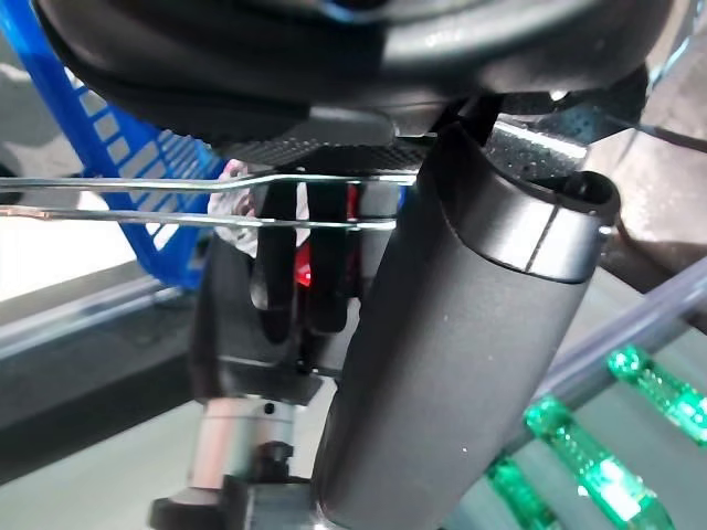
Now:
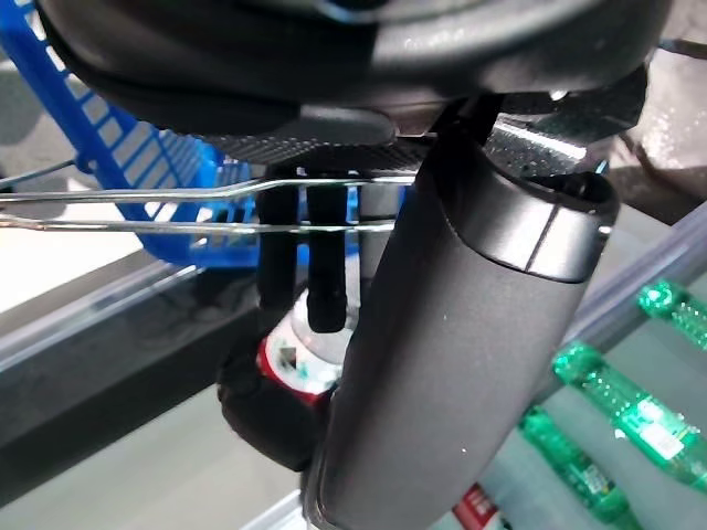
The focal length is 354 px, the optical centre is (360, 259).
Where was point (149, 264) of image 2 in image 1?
[144, 275]
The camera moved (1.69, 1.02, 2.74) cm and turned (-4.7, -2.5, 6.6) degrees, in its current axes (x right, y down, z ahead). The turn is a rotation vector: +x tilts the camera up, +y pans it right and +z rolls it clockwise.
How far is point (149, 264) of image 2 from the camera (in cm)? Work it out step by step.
Match in image 1: (144, 275)
Lens distortion: small
With the camera's turn undone = (144, 275) rotated by (4.7, 2.5, -6.6) degrees = (167, 269)
Parallax in x = 167 - 149 = 18 px
Pixels from centre = 167 - 360 = -193 px
Depth = (focal length * move right - pixels from centre * move ahead) / parallax = (354 * 1.69 - (-193) * 2.74) / 18 = (598.26 - (-528.82)) / 18 = 1127.08 / 18 = 62.6 cm
